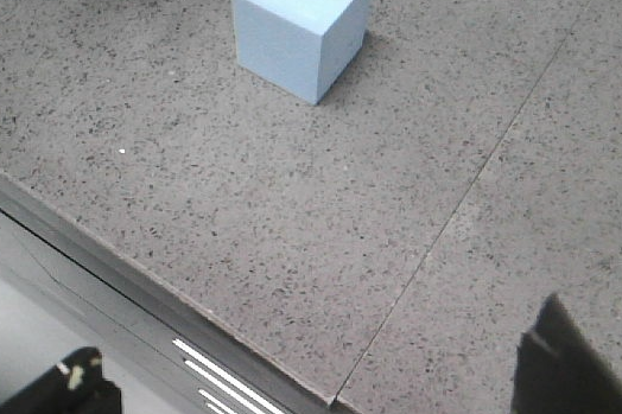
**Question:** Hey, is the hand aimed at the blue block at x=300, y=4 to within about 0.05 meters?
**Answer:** No

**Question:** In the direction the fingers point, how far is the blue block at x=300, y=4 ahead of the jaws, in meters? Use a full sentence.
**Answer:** The fingertips would draw level with the blue block at x=300, y=4 after a forward move of 0.239 meters.

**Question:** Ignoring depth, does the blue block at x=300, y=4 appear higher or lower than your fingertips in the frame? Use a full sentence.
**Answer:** The blue block at x=300, y=4 is higher in the frame.

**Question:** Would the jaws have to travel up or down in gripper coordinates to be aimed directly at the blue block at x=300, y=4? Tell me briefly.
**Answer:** Shift up.

